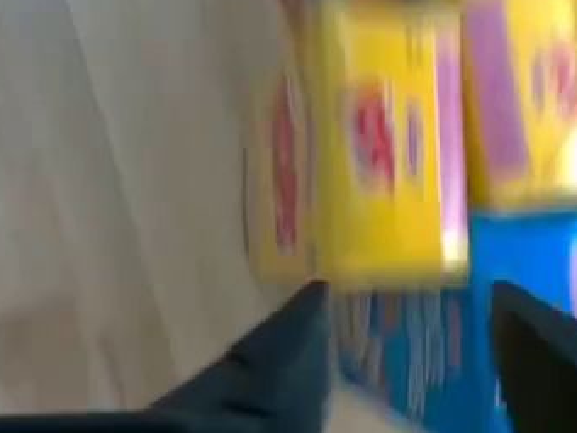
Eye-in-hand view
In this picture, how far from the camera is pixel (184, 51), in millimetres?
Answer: 258 mm
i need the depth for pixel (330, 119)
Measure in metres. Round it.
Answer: 0.14 m
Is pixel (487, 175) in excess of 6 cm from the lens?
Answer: yes
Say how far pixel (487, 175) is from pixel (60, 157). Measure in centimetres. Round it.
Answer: 21 cm
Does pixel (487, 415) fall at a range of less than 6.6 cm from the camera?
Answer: no
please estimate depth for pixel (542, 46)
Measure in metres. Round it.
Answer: 0.16 m
